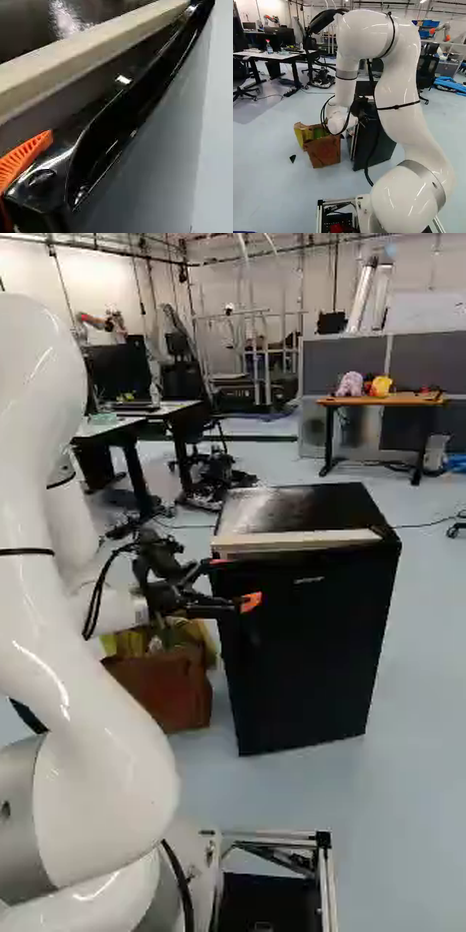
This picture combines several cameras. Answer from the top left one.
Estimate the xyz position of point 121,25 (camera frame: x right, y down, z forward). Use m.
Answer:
(0.007, -0.125, 0.320)

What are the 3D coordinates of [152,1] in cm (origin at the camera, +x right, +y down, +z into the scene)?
(6.6, -21.4, 42.4)

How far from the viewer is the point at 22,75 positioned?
222mm

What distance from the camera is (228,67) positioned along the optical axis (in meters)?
1.794

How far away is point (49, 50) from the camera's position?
264mm

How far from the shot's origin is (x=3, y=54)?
26.5cm

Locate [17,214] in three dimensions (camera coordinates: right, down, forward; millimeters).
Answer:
(-44, 44, 125)

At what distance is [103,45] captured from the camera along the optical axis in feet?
0.914

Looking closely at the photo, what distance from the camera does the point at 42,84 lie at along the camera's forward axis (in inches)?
9.11

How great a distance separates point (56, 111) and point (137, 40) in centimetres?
15.0

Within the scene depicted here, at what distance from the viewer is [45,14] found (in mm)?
385

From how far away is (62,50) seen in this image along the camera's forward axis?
261 millimetres

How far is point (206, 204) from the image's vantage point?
37.57 inches
